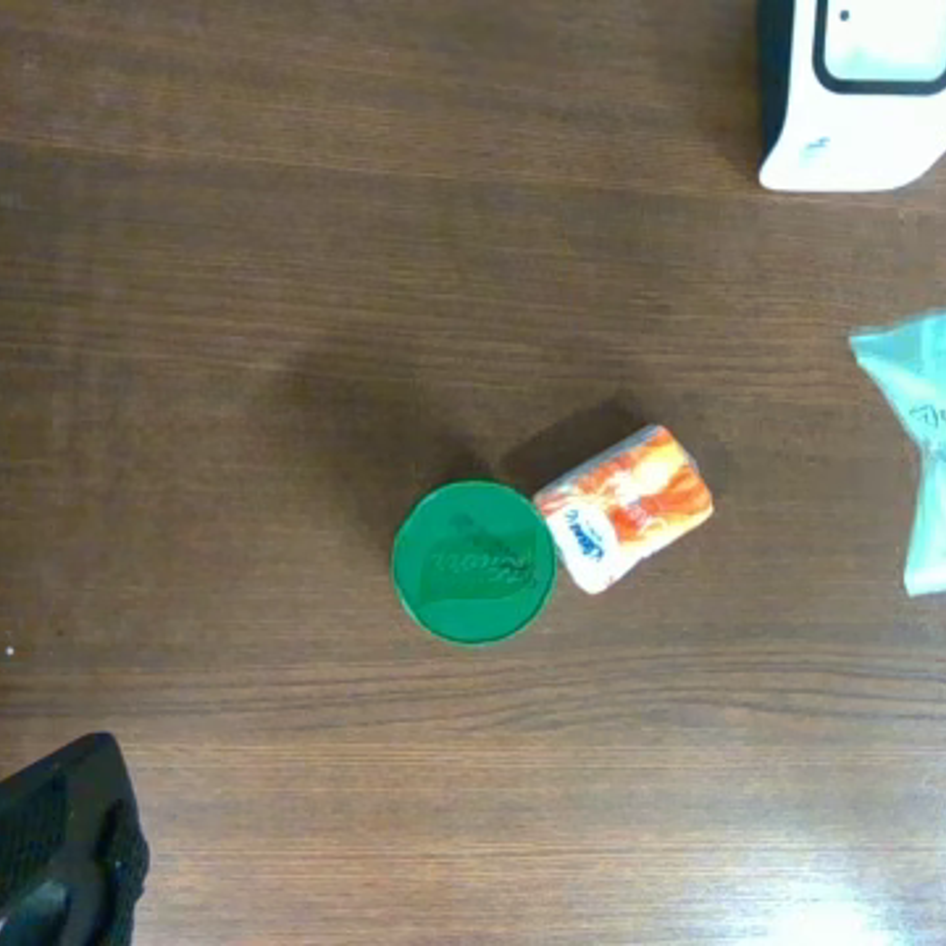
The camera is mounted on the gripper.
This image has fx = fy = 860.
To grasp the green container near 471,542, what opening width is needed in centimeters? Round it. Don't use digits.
six centimetres
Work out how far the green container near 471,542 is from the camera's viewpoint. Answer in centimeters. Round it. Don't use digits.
thirty-four centimetres
